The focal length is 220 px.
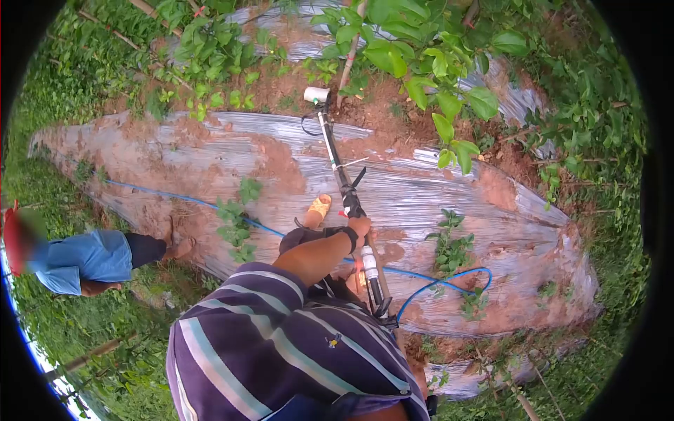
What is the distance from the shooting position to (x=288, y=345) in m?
0.169

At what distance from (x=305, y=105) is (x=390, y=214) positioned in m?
0.807

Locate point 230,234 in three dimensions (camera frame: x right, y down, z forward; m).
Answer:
(-0.549, 0.180, 1.128)

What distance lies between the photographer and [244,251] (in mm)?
1100

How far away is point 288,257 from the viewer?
1.296 ft

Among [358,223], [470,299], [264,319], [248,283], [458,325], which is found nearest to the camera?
[264,319]

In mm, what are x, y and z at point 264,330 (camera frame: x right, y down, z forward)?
(-60, 120, 171)

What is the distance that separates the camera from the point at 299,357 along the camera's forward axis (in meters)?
0.163

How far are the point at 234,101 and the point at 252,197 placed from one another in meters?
0.561

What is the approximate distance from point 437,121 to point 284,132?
3.368 ft

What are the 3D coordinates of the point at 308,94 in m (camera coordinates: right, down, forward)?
(-0.112, -0.602, 1.093)

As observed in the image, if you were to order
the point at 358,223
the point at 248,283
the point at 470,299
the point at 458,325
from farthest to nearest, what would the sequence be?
the point at 458,325
the point at 470,299
the point at 358,223
the point at 248,283

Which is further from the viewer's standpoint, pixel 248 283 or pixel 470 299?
pixel 470 299

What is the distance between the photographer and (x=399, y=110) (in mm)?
1153

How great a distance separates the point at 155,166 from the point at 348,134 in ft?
5.152

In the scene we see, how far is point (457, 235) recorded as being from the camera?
43.19 inches

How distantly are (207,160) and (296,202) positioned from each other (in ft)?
2.382

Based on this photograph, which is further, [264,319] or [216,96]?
[216,96]

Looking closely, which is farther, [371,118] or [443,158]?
[371,118]

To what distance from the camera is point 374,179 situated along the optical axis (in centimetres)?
122.2

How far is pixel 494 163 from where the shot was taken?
3.658ft

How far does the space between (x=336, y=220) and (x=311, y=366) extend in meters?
1.054

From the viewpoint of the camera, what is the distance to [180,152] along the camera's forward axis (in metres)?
1.310
